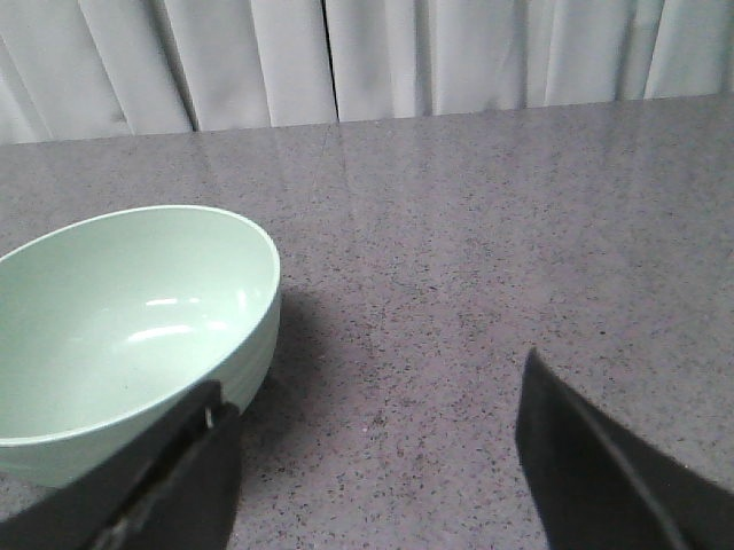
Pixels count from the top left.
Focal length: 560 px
Exercise: find the lateral displacement from the fingertips to the green bowl @ x=129, y=306.
A. left by 6.9 inches
B. right by 6.9 inches
A. left by 6.9 inches
Distance from the jaw tips to the green bowl @ x=129, y=306 along the approach axis?
A. 16.1 inches
B. 10.8 inches
B. 10.8 inches
